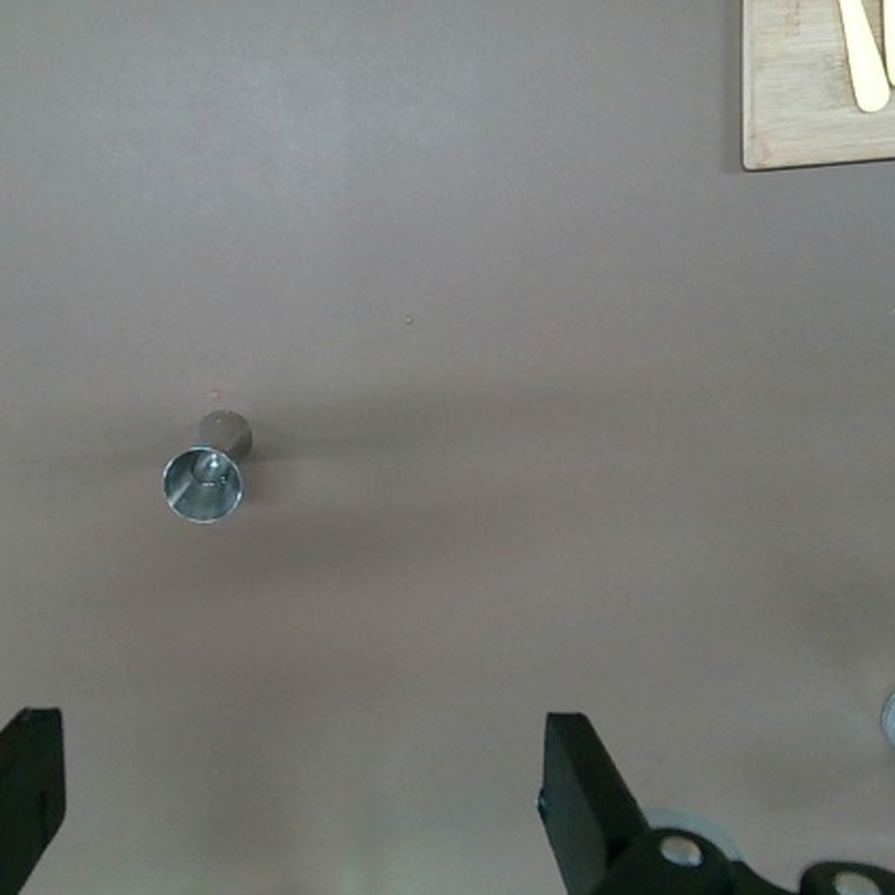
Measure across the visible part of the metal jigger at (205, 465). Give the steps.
Real span: about 4.2 cm
Endpoints: (172, 460), (239, 471)
Apparent span = sqrt((239 - 172)^2 + (471 - 460)^2) = 68 px
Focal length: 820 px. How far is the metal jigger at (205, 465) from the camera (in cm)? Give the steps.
Distance = focal length * real span / apparent span = 820 * 4.2 / 68 = 50.6 cm
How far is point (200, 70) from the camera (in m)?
0.548
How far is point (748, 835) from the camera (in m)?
0.706
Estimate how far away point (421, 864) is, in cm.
69.6
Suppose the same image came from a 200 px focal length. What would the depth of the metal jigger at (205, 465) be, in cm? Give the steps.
Distance = focal length * real span / apparent span = 200 * 4.2 / 68 = 12.4 cm
